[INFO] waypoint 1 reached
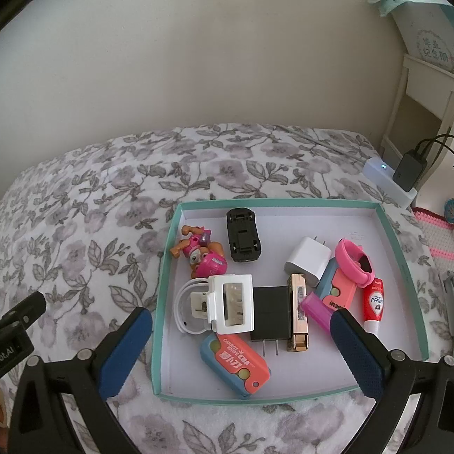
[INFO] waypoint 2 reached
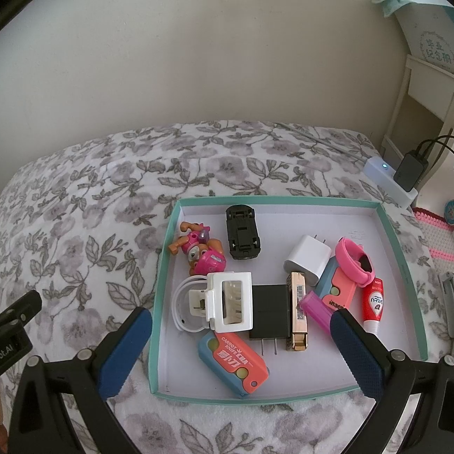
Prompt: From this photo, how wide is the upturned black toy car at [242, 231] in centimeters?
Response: 3.5cm

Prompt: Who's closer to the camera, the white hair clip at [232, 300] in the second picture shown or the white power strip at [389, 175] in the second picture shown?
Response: the white hair clip

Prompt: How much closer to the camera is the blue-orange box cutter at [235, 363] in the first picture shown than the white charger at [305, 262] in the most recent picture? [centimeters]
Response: 4.5cm

